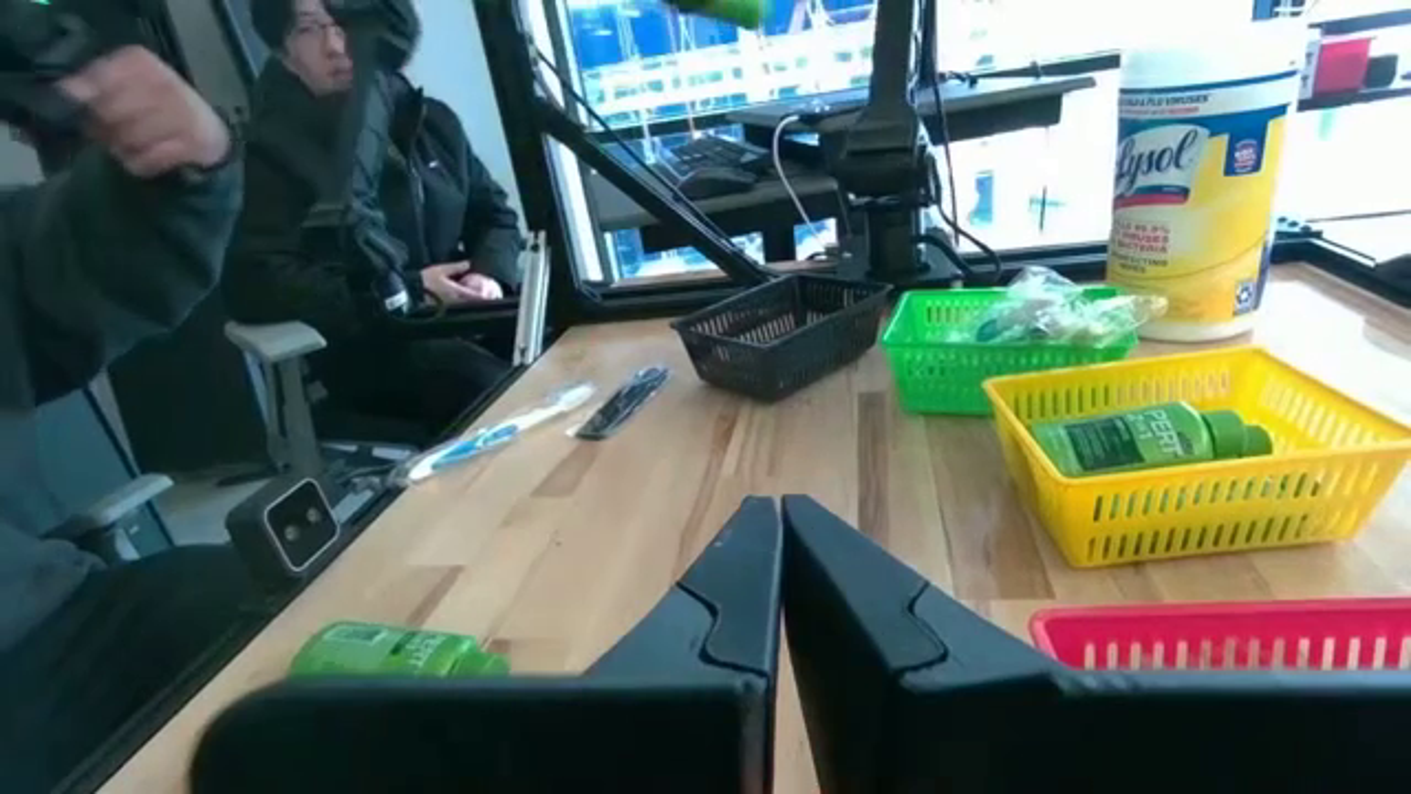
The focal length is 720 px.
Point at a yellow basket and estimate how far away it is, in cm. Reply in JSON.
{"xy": [1290, 497], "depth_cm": 31.4}
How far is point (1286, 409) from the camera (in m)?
0.363
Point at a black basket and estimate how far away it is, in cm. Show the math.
Position in the image: (830, 318)
Endpoints: (697, 372), (888, 292)
Size in the image = √((888 − 697)² + (372 − 292)²) = 207 px
True size ≈ 17.4 cm
Distance from the camera = focal length × true size ÷ size in the image = 720 × 17.4 ÷ 207 = 60.5 cm
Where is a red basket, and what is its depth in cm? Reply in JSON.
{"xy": [1345, 631], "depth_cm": 22.7}
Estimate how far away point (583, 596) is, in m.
0.379
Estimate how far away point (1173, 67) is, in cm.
48.0
